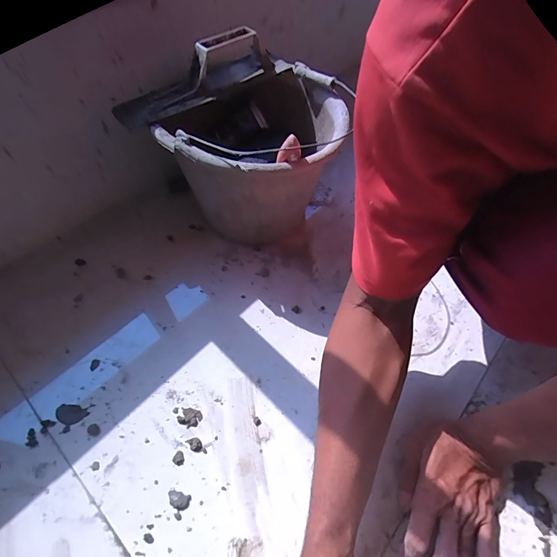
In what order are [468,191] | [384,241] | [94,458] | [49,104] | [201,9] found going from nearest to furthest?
[468,191] < [384,241] < [94,458] < [49,104] < [201,9]

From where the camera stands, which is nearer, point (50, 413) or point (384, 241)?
point (384, 241)

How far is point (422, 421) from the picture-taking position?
426mm

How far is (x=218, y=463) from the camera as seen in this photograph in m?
0.400

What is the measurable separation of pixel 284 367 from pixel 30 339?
373 millimetres

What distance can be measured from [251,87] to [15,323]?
0.505 meters

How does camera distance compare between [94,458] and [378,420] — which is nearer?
[378,420]

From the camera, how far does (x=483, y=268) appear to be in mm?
297

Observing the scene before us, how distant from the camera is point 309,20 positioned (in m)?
0.734

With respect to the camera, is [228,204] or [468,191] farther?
[228,204]

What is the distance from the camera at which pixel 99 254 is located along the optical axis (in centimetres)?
56.1

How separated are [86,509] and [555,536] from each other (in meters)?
0.520

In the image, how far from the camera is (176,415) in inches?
16.83

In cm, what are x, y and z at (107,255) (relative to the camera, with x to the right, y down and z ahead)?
(-28.5, -3.8, 55.6)

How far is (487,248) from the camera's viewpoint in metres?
0.295

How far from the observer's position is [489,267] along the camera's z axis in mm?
295

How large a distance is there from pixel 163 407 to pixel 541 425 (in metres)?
0.409

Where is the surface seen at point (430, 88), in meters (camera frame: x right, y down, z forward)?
(0.088, -0.110, 0.193)

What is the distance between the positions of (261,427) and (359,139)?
35.1 centimetres

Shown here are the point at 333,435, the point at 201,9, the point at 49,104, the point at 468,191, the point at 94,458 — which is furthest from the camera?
the point at 201,9

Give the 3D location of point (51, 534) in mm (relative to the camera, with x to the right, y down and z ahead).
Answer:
(-244, 275, 359)

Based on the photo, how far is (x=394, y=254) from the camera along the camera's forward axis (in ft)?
0.921

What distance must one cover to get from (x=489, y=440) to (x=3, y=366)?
611 mm
